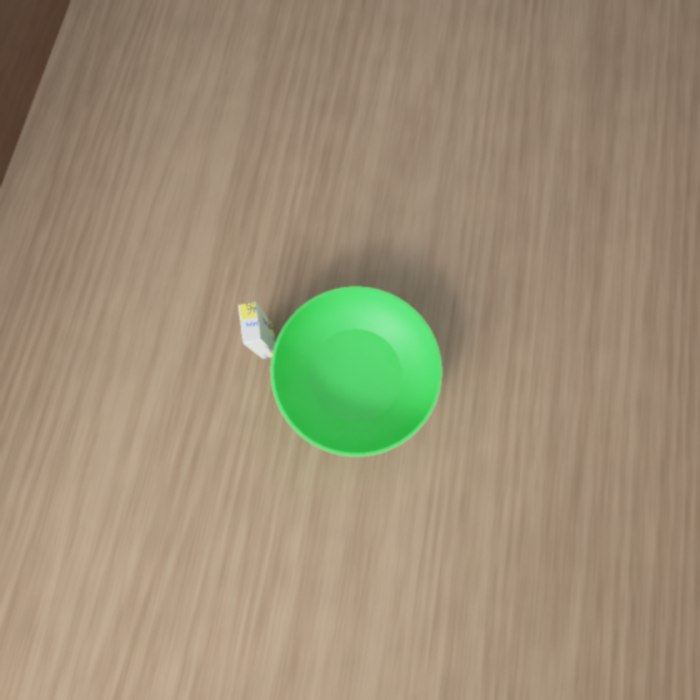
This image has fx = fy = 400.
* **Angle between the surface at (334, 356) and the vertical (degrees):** 90
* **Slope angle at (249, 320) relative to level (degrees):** 0
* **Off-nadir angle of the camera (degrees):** 11
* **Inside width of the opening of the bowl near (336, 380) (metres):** 0.15
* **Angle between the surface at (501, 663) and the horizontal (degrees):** 0
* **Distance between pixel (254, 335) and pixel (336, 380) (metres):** 0.10
